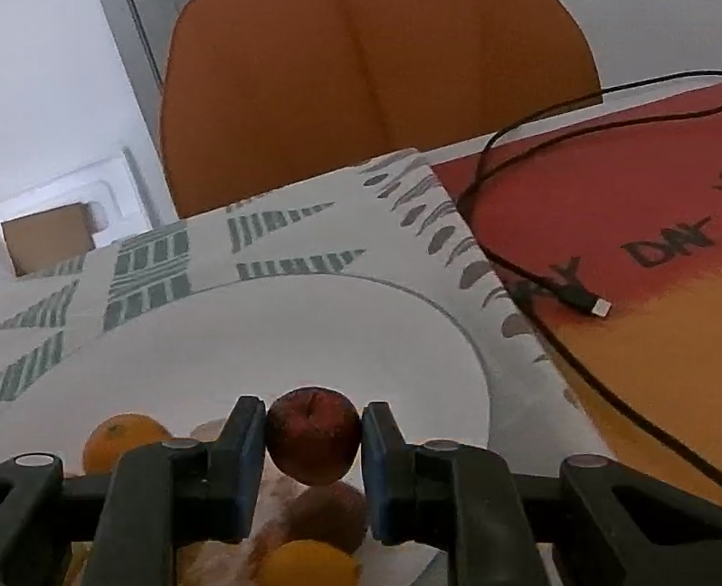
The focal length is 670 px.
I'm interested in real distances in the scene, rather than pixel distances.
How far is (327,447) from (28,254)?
1736 mm

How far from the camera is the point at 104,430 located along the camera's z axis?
0.235m

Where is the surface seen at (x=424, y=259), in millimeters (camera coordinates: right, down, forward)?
(32, -17, 342)

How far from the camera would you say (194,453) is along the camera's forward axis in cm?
9.8

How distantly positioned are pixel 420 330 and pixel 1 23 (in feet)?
5.305

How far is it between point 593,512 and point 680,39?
39.13 inches

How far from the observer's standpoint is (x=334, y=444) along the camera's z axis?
0.125 meters

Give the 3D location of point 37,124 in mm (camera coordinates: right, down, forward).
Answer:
(-819, -423, 1538)

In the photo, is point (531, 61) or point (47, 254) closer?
point (531, 61)

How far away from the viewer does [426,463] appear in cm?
9.9

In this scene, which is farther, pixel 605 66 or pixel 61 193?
pixel 61 193

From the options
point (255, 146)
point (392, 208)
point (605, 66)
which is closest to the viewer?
point (392, 208)

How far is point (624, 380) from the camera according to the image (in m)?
0.248

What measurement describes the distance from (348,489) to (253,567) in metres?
0.037

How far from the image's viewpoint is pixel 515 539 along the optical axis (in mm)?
72

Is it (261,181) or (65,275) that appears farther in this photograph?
(261,181)

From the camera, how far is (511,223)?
0.381 m

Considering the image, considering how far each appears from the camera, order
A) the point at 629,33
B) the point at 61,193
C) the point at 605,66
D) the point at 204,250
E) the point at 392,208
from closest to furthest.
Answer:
the point at 392,208 < the point at 204,250 < the point at 629,33 < the point at 605,66 < the point at 61,193

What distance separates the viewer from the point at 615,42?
41.49 inches

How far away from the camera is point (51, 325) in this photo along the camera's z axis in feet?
1.312

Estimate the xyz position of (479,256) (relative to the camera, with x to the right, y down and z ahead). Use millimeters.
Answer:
(55, -17, 310)

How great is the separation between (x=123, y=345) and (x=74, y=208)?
1472 mm

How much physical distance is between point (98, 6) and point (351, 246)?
1.395m
